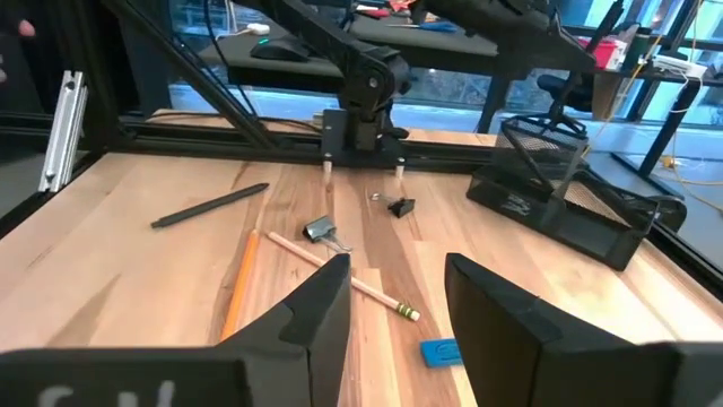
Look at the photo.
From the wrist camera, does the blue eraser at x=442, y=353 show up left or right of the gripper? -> right
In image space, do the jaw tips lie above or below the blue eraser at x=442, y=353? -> above
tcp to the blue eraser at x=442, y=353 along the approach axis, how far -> approximately 5.1 in
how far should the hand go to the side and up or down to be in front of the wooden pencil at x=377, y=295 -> 0.1 in to the left, 5.5 in down
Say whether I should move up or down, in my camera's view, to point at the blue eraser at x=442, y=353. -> down
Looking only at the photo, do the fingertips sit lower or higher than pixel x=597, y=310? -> higher
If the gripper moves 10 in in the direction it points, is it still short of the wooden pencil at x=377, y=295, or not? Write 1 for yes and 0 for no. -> 0
